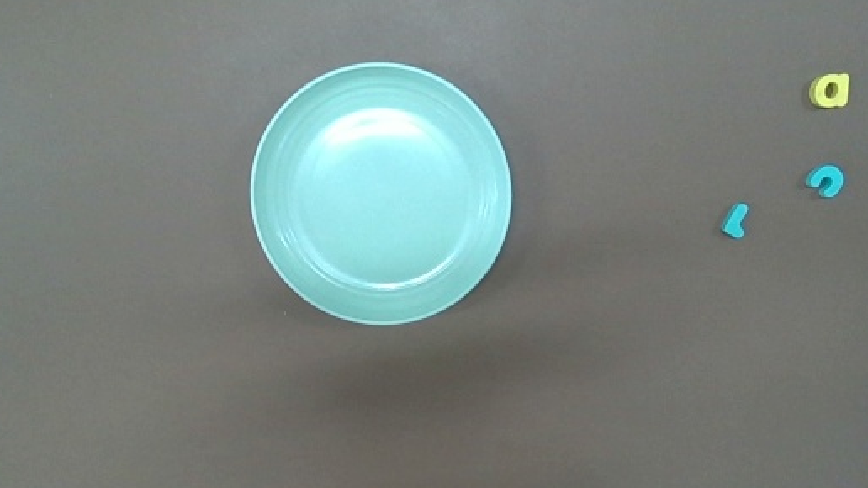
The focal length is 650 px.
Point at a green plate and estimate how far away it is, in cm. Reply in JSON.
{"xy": [381, 175], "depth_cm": 50.3}
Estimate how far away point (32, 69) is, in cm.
49.7
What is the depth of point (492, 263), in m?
0.500
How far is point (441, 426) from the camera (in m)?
0.556
